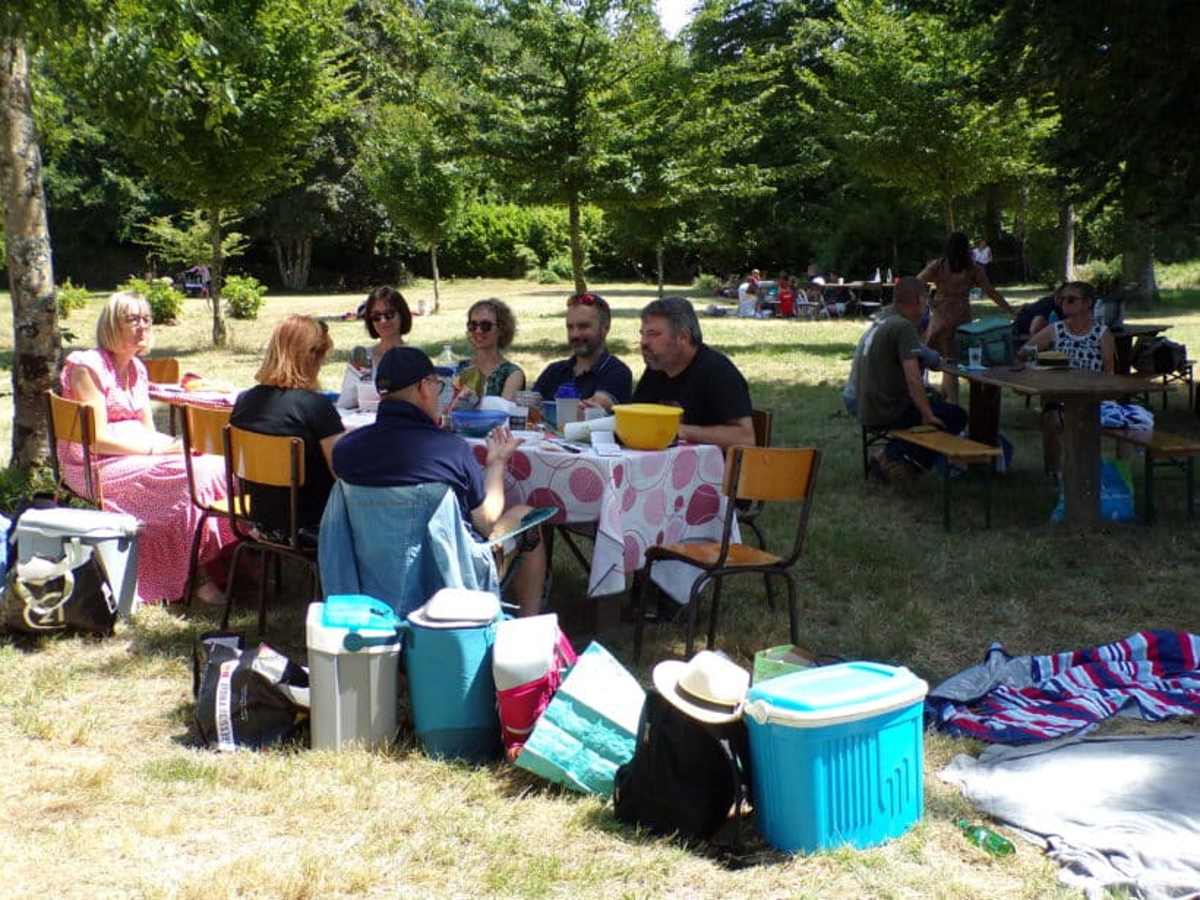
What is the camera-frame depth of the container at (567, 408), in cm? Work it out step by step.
Edges: (562, 383), (565, 426)
Actual size across the view: about 16.7 cm
Size in pixels = sqrt((565 - 562)^2 + (426 - 383)^2) = 43 px
Focal length: about 1450 px
Distance = focal length * actual size / size in pixels = 1450 * 16.7 / 43 = 563.1 cm
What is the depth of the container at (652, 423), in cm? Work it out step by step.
Edges: (613, 426), (680, 426)
Actual size across the view: about 25.1 cm
Size in pixels = 680 - 613 = 67 px
Distance = focal length * actual size / size in pixels = 1450 * 25.1 / 67 = 543.2 cm
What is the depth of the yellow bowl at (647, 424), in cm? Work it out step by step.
Edges: (614, 426), (680, 426)
Actual size across the view: about 25.1 cm
Size in pixels = 680 - 614 = 66 px
Distance = focal length * actual size / size in pixels = 1450 * 25.1 / 66 = 551.4 cm
